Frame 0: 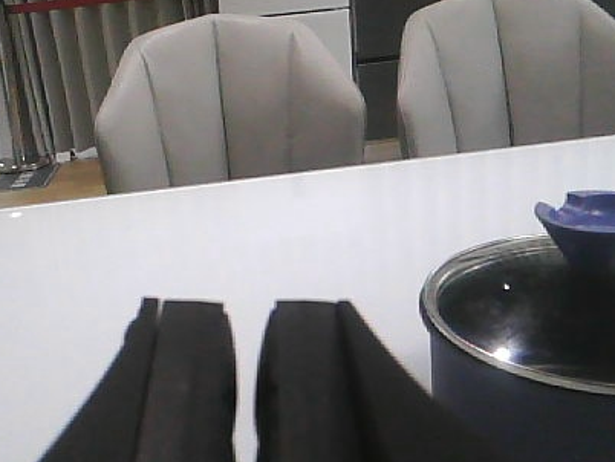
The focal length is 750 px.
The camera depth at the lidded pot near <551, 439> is 35 centimeters.
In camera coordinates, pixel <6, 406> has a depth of 50 centimeters.
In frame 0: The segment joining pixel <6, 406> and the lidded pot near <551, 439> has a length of 34 centimeters.
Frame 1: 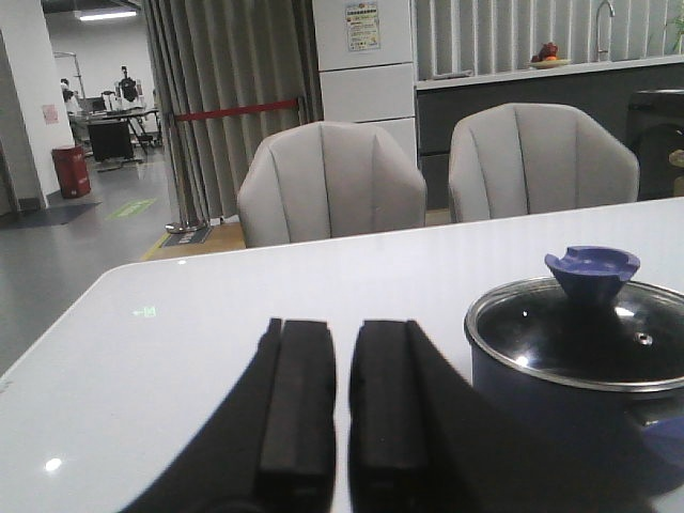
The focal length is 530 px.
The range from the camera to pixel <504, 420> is 8 centimeters.
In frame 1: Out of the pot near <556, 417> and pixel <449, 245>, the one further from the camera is pixel <449, 245>.
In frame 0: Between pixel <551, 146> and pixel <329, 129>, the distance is 39 centimeters.
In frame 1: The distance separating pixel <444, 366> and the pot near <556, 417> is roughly 27 centimeters.
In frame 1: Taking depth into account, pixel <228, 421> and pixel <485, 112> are 134 centimeters apart.
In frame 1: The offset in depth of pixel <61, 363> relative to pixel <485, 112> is -75 centimeters.
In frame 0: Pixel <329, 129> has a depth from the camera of 124 centimeters.
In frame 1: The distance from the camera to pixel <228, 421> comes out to 8 centimeters.
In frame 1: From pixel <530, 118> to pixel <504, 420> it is 136 centimeters.
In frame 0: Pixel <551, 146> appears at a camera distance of 96 centimeters.
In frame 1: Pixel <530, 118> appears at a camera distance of 133 centimeters.
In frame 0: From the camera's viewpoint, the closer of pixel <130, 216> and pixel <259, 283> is pixel <259, 283>.
